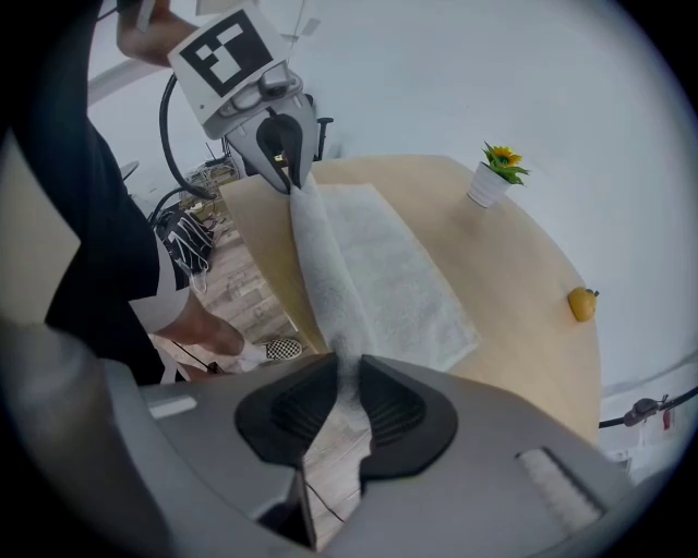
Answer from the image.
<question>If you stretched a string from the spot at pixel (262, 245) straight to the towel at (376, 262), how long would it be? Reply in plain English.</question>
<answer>Roughly 132 mm in a straight line.</answer>
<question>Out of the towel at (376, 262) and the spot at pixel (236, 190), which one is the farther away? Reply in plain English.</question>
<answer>The spot at pixel (236, 190) is the more distant one.</answer>
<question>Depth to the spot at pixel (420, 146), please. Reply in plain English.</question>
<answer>I'd say 794 mm.</answer>
